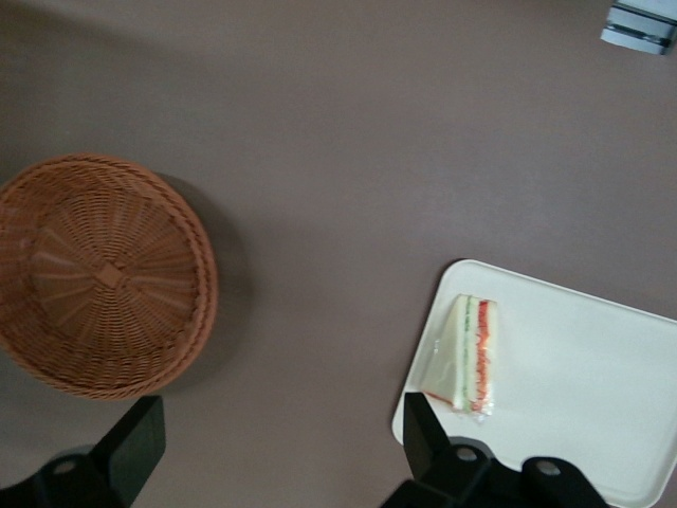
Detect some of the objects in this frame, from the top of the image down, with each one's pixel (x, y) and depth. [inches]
- brown wicker basket: [108, 287], 20.3 in
- wrapped sandwich: [458, 373], 18.0 in
- white tray: [589, 382], 21.0 in

